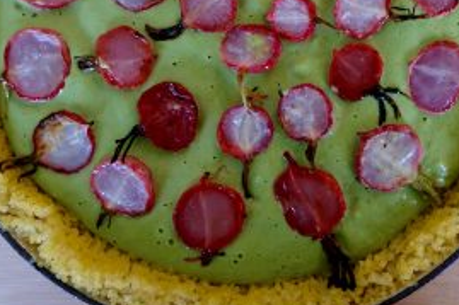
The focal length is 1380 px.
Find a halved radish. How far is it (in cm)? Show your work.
Location: (316, 213)
Edge pixels: (287, 152), (352, 288)
Apparent span = sqrt((352 - 287)^2 + (288 - 152)^2) = 151 px
Actual span: about 6.1 cm
Distance from the camera = focal length * actual span / apparent span = 1380 * 6.1 / 151 = 55.7 cm
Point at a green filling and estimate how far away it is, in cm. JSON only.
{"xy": [294, 63], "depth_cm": 56.8}
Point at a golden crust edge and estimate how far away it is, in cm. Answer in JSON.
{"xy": [115, 263], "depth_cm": 54.9}
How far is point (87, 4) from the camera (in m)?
0.565
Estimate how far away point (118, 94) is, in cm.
56.1
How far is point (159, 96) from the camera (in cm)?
55.4
